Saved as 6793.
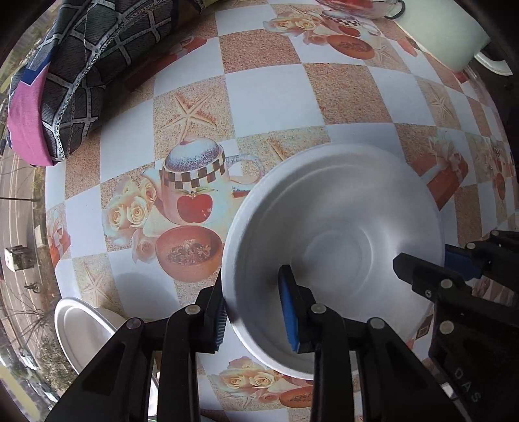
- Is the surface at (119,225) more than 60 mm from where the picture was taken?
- Yep
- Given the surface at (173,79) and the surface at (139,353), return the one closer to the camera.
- The surface at (139,353)
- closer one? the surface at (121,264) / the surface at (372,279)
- The surface at (372,279)
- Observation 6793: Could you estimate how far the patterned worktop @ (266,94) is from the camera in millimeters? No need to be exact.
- 134 mm
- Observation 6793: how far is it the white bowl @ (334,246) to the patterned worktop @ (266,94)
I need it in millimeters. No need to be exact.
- 125 mm
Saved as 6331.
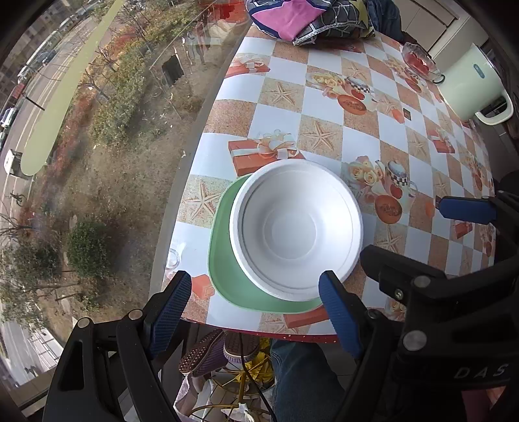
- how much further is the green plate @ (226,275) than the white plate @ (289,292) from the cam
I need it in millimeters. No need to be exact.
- 39 mm
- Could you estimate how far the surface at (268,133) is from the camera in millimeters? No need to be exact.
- 254 mm
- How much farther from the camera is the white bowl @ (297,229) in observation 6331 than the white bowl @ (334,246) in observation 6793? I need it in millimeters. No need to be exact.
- 85 mm
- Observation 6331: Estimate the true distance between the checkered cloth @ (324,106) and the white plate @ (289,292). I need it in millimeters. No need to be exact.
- 269 mm
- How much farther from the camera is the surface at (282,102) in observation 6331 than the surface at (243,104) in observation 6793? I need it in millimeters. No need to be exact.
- 125 mm
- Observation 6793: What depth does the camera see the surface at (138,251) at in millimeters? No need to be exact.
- 141 mm
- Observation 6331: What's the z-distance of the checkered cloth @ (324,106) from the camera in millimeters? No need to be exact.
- 261 mm
